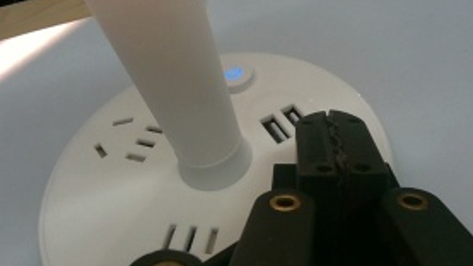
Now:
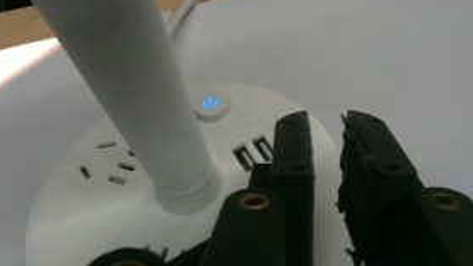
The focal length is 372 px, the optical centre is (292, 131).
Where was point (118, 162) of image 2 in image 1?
[136, 139]
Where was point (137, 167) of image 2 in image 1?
[158, 143]
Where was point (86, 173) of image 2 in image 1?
[101, 151]
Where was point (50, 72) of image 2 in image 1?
[62, 56]
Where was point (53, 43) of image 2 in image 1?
[65, 28]
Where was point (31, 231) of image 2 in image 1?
[45, 214]
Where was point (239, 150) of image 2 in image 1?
[268, 122]
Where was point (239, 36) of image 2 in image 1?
[257, 13]
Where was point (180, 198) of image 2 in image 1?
[207, 172]
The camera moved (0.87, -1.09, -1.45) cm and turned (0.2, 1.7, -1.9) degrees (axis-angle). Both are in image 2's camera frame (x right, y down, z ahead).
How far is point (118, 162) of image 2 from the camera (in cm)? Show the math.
Same point in image 1: (136, 139)
Lens distortion: small
With the camera's turn undone = (136, 139) rotated by (-0.2, -1.7, 1.9) degrees = (123, 135)
Shift in y = 135 - 162 = -27 px
Pixels from centre = 135 - 131 = 4 px
Depth = (focal length * move down - pixels from centre * move ahead) / shift = (372 * (-1.09) - 4 * (-1.45)) / (-27) = (-405.48 - (-5.8)) / (-27) = -399.68 / (-27) = 14.8 cm
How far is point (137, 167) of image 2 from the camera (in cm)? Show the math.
Same point in image 1: (158, 143)
Lens distortion: small
With the camera's turn undone = (158, 143) rotated by (-0.2, -1.7, 1.9) degrees = (145, 140)
Shift in y = 140 - 167 = -27 px
Pixels from centre = 140 - 131 = 9 px
Depth = (focal length * move down - pixels from centre * move ahead) / shift = (372 * (-1.09) - 9 * (-1.45)) / (-27) = (-405.48 - (-13.05)) / (-27) = -392.43 / (-27) = 14.5 cm
